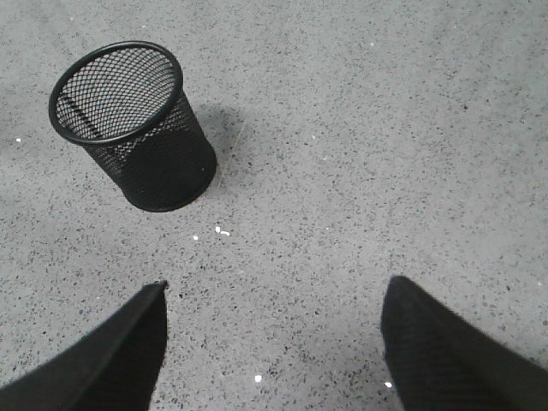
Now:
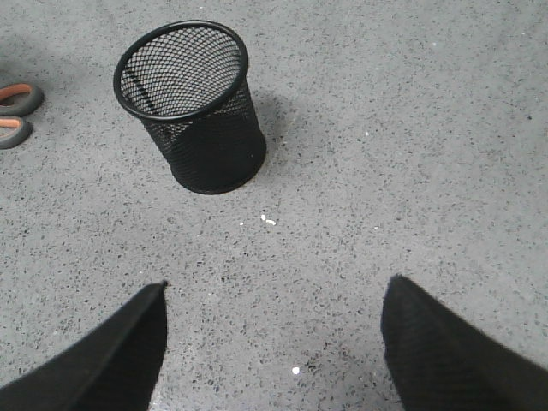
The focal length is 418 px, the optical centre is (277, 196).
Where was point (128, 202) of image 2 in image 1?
[80, 228]
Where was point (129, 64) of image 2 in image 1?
[65, 90]
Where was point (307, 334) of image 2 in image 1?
[267, 340]
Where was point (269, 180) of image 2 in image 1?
[221, 191]
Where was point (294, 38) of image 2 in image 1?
[237, 49]
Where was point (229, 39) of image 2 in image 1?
[163, 57]
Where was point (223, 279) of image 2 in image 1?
[181, 295]
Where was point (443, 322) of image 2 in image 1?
on the gripper
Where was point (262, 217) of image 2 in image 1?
[216, 229]
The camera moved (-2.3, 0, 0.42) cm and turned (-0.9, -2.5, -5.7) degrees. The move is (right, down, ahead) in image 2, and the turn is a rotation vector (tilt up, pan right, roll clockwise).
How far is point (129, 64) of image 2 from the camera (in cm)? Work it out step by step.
Match in image 1: (65, 90)
Lens distortion: small
Corrected for the turn = (65, 90) rotated by (0.9, 2.5, 5.7) degrees = (98, 66)
Shift in x = 98 - 129 = -31 px
Pixels from centre = 98 - 277 = -179 px
Depth = (focal length · move right - pixels from centre · move ahead) / shift = (418 · (-2.3) - (-179) · 0.42) / (-31) = (-961.4 - (-75.18)) / (-31) = -886.22 / (-31) = 28.6 cm
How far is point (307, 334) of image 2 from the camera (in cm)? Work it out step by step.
Match in image 1: (267, 340)
Lens distortion: small
Corrected for the turn = (267, 340) rotated by (0.9, 2.5, 5.7) degrees = (271, 332)
Shift in x = 271 - 307 = -36 px
Pixels from centre = 271 - 277 = -6 px
Depth = (focal length · move right - pixels from centre · move ahead) / shift = (418 · (-2.3) - (-6) · 0.42) / (-36) = (-961.4 - (-2.52)) / (-36) = -958.88 / (-36) = 26.6 cm
